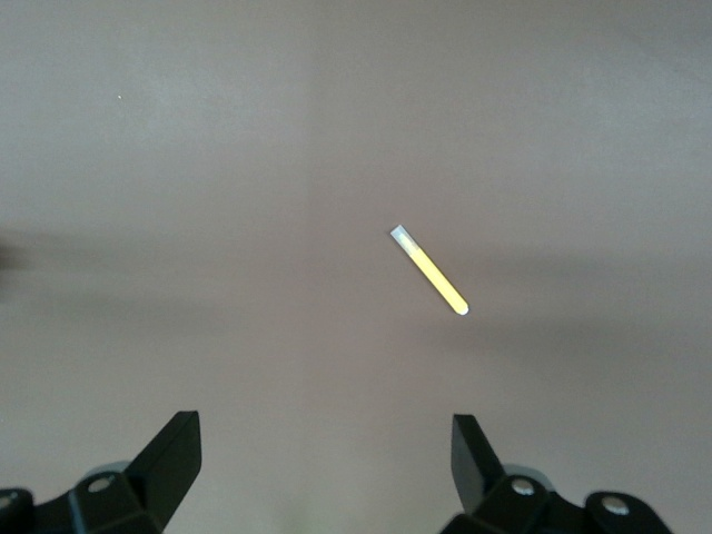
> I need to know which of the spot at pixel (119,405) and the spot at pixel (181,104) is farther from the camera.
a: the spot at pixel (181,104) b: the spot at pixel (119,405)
b: the spot at pixel (119,405)
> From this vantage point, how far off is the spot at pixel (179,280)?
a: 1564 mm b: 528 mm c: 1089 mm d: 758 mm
b: 528 mm
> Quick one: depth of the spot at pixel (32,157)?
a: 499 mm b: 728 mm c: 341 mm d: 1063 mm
a: 499 mm
